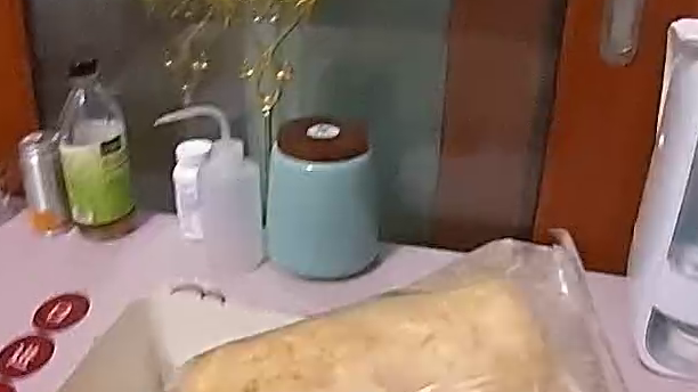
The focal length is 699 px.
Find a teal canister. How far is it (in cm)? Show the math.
Pixel: (322, 201)
Edge pixels: (322, 117), (322, 278)
Apparent size = 278 - 117 = 161 px
True size: about 15.3 cm
Distance = focal length * true size / apparent size = 699 * 15.3 / 161 = 66.4 cm
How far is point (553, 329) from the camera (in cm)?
11.3
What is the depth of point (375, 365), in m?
0.112
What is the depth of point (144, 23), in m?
0.684
